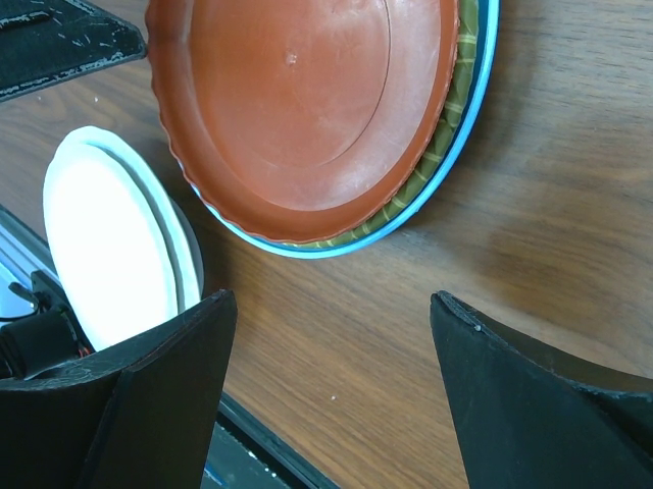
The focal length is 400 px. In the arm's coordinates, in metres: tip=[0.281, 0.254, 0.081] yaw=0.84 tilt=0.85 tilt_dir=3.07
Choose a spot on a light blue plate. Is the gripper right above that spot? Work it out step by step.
Light blue plate: pixel (486, 53)
Where the gripper would land: (411, 259)
Error right in the image ≈ 0.039 m
Error up in the image ≈ 0.087 m
Image right, in the arm's axes = (cos(yaw), sin(yaw)) = (cos(0.84), sin(0.84)) = (0.667, 0.745)
Image up, in the arm's axes = (-sin(yaw), cos(yaw)) = (-0.745, 0.667)
Move = error right × image right + error up × image up = 0.039 × (0.667, 0.745) + 0.087 × (-0.745, 0.667) = (-0.039, 0.087) m
Target = tip + move = (0.281, 0.254) + (-0.039, 0.087) = (0.242, 0.341) m
Distance to move = √((-0.039)² + 0.087²) = 0.095 m
Lined up (within 0.02 m)? 0.095 ≥ 0.02, so no
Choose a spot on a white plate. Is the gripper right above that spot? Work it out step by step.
White plate: pixel (105, 238)
Where the gripper would land: (411, 259)
Error right in the image ≈ -0.228 m
Error up in the image ≈ -0.008 m (measured in the arm's xy plane; from this camera angle, the point appears above the landing spot)
Image right, in the arm's axes = (cos(yaw), sin(yaw)) = (cos(0.84), sin(0.84)) = (0.667, 0.745)
Image up, in the arm's axes = (-sin(yaw), cos(yaw)) = (-0.745, 0.667)
Move = error right × image right + error up × image up = -0.228 × (0.667, 0.745) + (-0.008) × (-0.745, 0.667) = (-0.146, -0.175) m
Target = tip + move = (0.281, 0.254) + (-0.146, -0.175) = (0.135, 0.079) m
Distance to move = √((-0.146)² + (-0.175)²) = 0.228 m
Lined up (within 0.02 m)? 0.228 ≥ 0.02, so no
